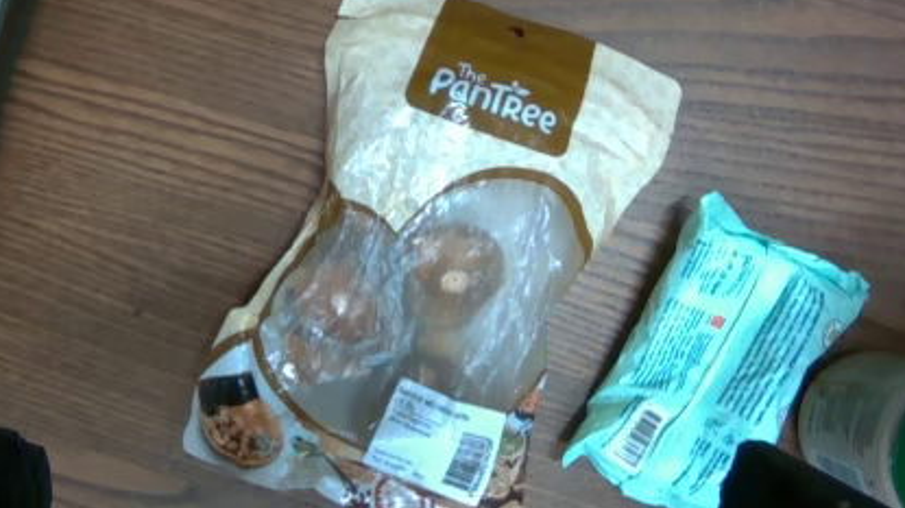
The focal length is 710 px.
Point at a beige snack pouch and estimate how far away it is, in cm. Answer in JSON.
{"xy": [367, 397], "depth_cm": 27.9}
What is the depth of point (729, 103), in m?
0.316
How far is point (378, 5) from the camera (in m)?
0.314
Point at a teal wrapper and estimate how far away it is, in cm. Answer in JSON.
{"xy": [755, 304], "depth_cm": 28.3}
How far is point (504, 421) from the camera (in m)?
0.280
